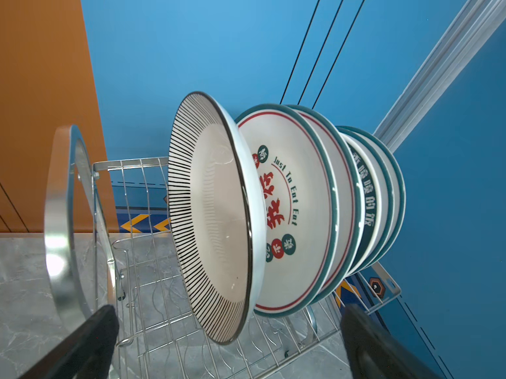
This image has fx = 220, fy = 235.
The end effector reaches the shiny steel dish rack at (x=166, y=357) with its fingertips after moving 13.0 centimeters left, 37.0 centimeters down and 18.3 centimeters forward.
